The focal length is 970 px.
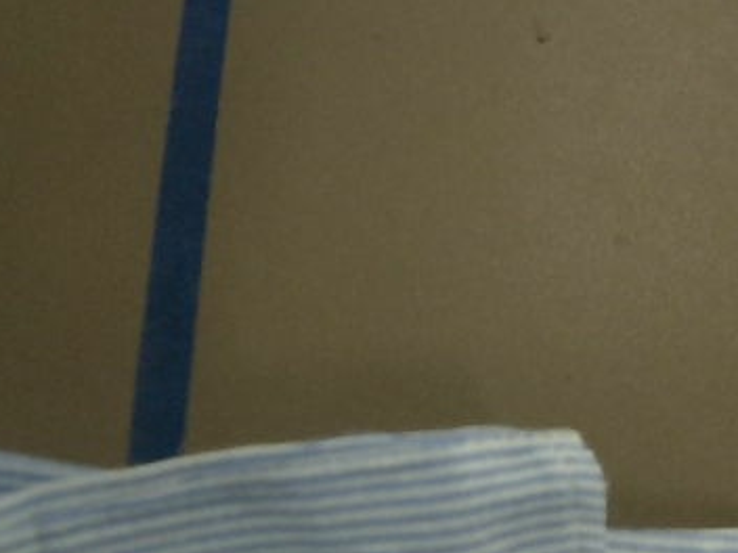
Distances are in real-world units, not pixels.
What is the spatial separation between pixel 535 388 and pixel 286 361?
49mm

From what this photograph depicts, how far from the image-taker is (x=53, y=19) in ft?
0.715

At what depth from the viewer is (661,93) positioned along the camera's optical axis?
0.704ft

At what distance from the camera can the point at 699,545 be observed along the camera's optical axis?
0.554ft

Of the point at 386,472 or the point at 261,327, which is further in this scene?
the point at 261,327

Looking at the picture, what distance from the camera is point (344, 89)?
0.213 metres

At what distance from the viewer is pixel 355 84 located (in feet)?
0.701

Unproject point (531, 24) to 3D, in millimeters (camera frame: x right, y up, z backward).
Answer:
(37, 57, -221)

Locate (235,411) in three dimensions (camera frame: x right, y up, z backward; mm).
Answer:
(-25, -26, -186)

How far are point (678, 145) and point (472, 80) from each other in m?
0.048

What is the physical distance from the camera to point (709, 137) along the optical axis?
211mm

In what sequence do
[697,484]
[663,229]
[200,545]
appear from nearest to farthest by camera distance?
[200,545]
[697,484]
[663,229]

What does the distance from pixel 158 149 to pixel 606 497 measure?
0.376 feet

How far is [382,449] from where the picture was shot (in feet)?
0.534

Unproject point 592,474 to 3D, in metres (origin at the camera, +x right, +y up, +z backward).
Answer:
(0.039, -0.035, -0.166)

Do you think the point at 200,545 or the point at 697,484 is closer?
the point at 200,545

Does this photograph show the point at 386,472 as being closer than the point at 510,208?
Yes

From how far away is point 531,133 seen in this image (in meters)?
0.210

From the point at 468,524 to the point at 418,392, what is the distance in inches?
1.36

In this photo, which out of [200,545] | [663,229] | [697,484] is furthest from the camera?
[663,229]

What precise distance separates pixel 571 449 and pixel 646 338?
0.039 m

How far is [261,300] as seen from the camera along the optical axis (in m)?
0.194

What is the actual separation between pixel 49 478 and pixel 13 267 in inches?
1.76
